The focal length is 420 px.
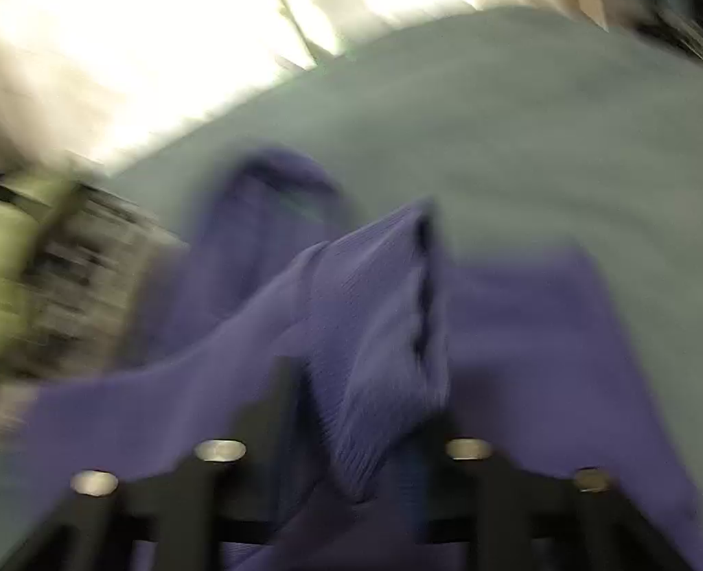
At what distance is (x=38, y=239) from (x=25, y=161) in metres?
1.380

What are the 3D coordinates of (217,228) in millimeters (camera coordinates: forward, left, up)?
(326, 107, 45)

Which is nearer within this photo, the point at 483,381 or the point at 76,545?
the point at 76,545

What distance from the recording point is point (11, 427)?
0.809 feet

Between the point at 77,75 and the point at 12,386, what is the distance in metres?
1.300

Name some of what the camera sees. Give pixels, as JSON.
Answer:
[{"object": "ribbed cuff", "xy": [372, 332]}]

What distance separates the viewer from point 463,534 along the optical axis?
0.222ft

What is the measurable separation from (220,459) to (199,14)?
1.335m

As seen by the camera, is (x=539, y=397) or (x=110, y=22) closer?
(x=539, y=397)

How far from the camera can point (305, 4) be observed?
40.45 inches

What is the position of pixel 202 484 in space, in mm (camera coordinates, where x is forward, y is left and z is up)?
(66, 26, -36)

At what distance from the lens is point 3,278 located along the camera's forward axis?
0.283 metres

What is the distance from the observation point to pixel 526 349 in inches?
6.02

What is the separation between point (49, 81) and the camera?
1057mm

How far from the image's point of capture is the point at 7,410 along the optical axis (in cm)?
24.4

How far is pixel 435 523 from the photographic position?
66 mm

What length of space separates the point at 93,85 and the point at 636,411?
154.5 centimetres

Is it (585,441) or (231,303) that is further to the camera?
(231,303)
